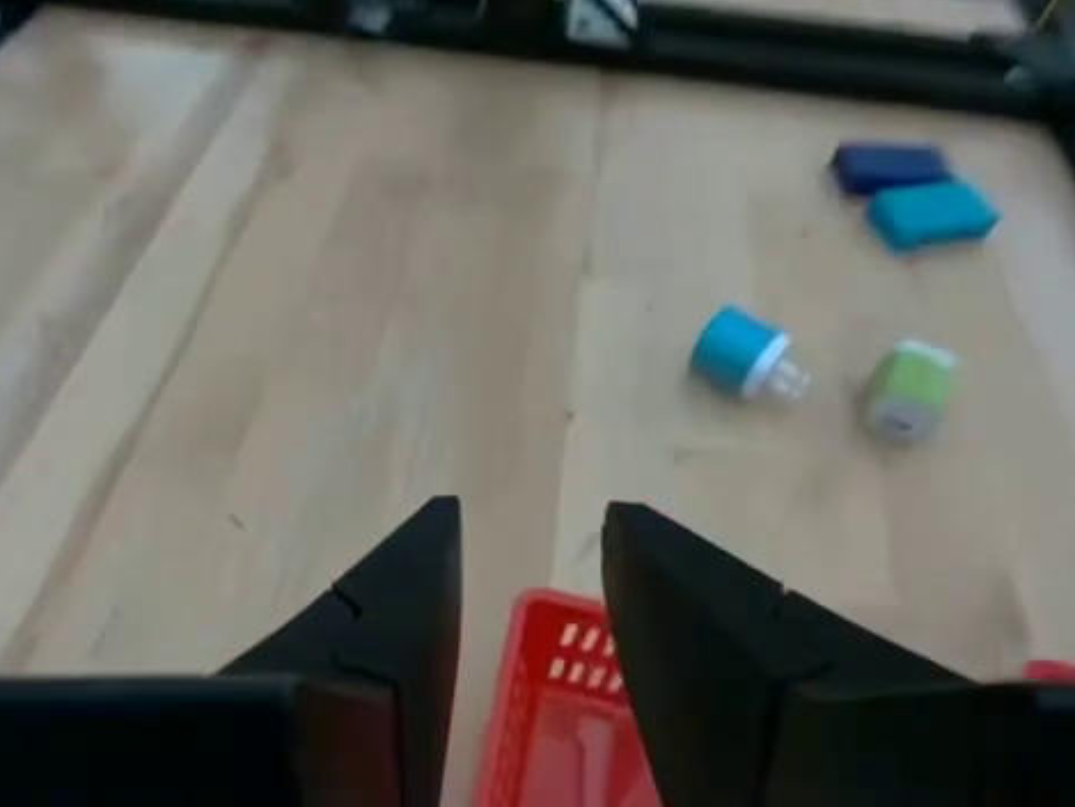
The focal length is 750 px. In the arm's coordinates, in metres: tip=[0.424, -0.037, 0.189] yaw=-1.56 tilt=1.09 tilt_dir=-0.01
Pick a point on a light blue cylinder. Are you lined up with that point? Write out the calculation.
Light blue cylinder: at (736, 338)
Spot straight below the gripper: (475, 766)
Offset right in the image ≈ 0.120 m
Offset up in the image ≈ 0.185 m
Image right, in the arm's axes = (cos(yaw), sin(yaw)) = (cos(-1.56), sin(-1.56)) = (0.011, -1.000)
Image up, in the arm's axes = (-sin(yaw), cos(yaw)) = (1.000, 0.011)
Move = offset right · image right + offset up · image up = 0.120 · (0.011, -1.000) + 0.185 · (1.000, 0.011) = (0.186, -0.118) m
Goal = tip + move = (0.424, -0.037) + (0.186, -0.118) = (0.610, -0.155) m
Distance to move = √(0.186² + (-0.118)²) = 0.220 m
Lined up (within 0.02 m)? 0.220 ≥ 0.02, so no
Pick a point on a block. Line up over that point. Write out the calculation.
Block: at (924, 214)
Spot straight below the gripper: (475, 766)
Offset right in the image ≈ 0.254 m
Offset up in the image ≈ 0.292 m
Image right, in the arm's axes = (cos(yaw), sin(yaw)) = (cos(-1.56), sin(-1.56)) = (0.011, -1.000)
Image up, in the arm's axes = (-sin(yaw), cos(yaw)) = (1.000, 0.011)
Move = offset right · image right + offset up · image up = 0.254 · (0.011, -1.000) + 0.292 · (1.000, 0.011) = (0.295, -0.251) m
Goal = tip + move = (0.424, -0.037) + (0.295, -0.251) = (0.719, -0.288) m
Distance to move = √(0.295² + (-0.251)²) = 0.387 m
Lined up already (within 0.02 m)? 0.387 ≥ 0.02, so no
